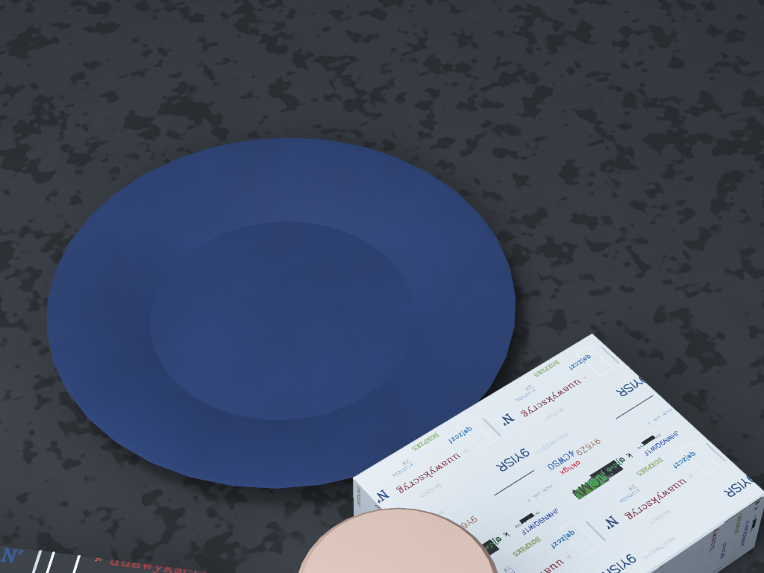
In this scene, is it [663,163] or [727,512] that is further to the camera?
[663,163]

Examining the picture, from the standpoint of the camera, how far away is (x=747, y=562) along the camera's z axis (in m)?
0.775

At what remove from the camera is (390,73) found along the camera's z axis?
971 mm

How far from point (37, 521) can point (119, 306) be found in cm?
11.1

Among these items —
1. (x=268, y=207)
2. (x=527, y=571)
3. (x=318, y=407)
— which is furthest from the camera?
(x=268, y=207)

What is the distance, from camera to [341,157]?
0.910m

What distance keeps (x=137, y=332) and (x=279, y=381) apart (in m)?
0.068

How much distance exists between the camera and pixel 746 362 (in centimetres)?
84.5

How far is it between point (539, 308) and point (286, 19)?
0.231m

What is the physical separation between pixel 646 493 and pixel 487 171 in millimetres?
225

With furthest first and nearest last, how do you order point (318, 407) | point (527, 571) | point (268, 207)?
point (268, 207)
point (318, 407)
point (527, 571)

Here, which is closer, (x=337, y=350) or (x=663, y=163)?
(x=337, y=350)

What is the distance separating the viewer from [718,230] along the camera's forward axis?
898 mm

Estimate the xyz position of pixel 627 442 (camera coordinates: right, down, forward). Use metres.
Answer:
(0.097, 0.061, 0.768)

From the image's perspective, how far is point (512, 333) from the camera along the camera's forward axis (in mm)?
836

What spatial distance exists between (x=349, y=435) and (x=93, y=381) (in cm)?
11.1

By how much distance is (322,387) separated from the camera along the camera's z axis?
831 millimetres

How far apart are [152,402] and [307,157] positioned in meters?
0.157

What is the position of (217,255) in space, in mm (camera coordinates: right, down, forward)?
(-75, -14, 883)

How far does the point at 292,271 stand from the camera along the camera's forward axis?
2.874 feet

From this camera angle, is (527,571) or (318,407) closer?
(527,571)

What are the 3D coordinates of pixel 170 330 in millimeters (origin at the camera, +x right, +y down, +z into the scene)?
(-93, 19, 853)

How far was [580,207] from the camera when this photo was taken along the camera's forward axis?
909mm
